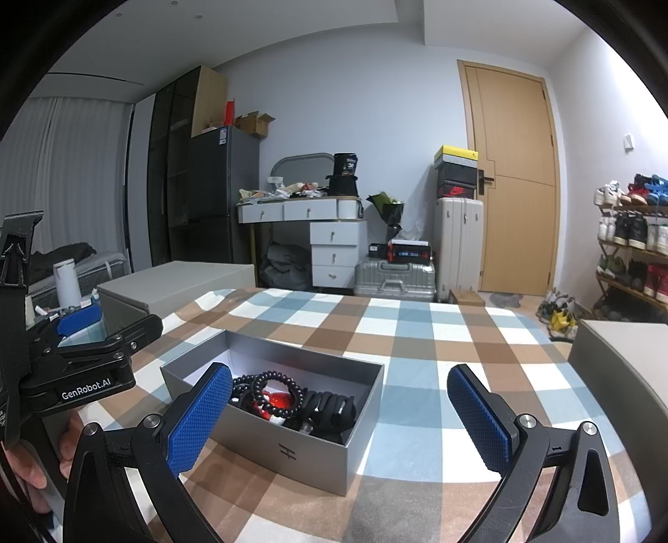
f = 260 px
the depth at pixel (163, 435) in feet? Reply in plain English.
Roughly 0.2 feet from the viewpoint.
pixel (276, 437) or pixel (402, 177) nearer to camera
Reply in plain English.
Pixel (276, 437), by the look of it.
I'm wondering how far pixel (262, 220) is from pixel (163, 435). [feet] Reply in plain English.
6.3 feet
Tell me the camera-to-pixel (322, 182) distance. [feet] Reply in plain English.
Depth: 6.6 feet.
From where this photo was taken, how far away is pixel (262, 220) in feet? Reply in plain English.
That's 6.0 feet.
